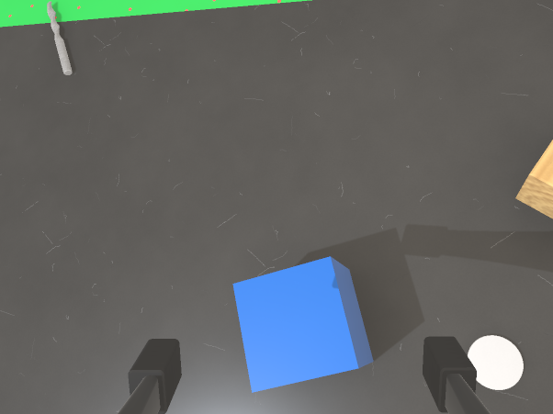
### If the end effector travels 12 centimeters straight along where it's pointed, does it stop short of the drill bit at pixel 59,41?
Yes.

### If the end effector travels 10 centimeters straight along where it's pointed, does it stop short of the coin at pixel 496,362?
No.

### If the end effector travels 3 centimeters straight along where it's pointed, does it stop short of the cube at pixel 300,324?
Yes.

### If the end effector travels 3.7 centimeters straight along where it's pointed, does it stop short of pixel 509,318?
Yes.

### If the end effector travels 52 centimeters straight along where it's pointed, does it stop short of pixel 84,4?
No.

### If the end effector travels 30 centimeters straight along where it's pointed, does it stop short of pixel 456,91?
No.

